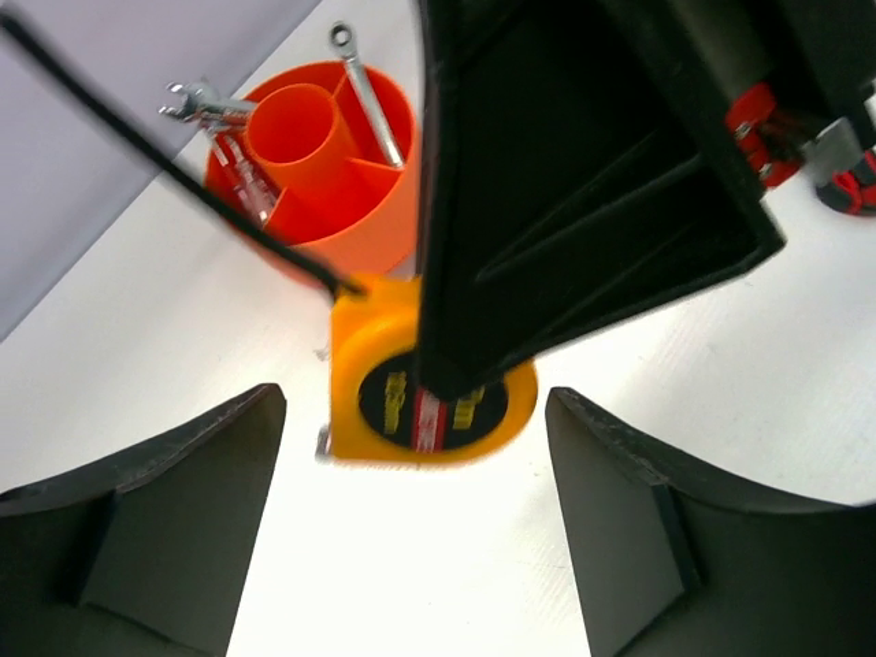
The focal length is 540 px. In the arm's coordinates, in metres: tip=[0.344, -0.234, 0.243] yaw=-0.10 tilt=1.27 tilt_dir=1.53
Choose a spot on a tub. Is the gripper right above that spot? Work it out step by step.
Tub: pixel (370, 226)
Going straight down, the gripper lands at: (412, 397)
Error right in the image ≈ -0.060 m
Error up in the image ≈ 0.152 m
Image right, in the arm's axes = (cos(yaw), sin(yaw)) = (cos(-0.10), sin(-0.10)) = (0.995, -0.100)
Image up, in the arm's axes = (-sin(yaw), cos(yaw)) = (0.100, 0.995)
Move = error right × image right + error up × image up = -0.060 × (0.995, -0.100) + 0.152 × (0.100, 0.995) = (-0.044, 0.157) m
Goal = tip + move = (0.344, -0.234) + (-0.044, 0.157) = (0.300, -0.077) m
Length of the move = √((-0.044)² + 0.157²) = 0.163 m
Lined up (within 0.02 m)? 0.163 ≥ 0.02, so no
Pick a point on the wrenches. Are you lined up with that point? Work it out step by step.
Wrenches: pixel (370, 96)
Going straight down, the gripper lands at: (412, 397)
Error right in the image ≈ -0.062 m
Error up in the image ≈ 0.252 m
Image right, in the arm's axes = (cos(yaw), sin(yaw)) = (cos(-0.10), sin(-0.10)) = (0.995, -0.100)
Image up, in the arm's axes = (-sin(yaw), cos(yaw)) = (0.100, 0.995)
Move = error right × image right + error up × image up = -0.062 × (0.995, -0.100) + 0.252 × (0.100, 0.995) = (-0.036, 0.257) m
Goal = tip + move = (0.344, -0.234) + (-0.036, 0.257) = (0.308, 0.023) m
Length of the move = √((-0.036)² + 0.257²) = 0.260 m
Lined up (within 0.02 m)? 0.260 ≥ 0.02, so no
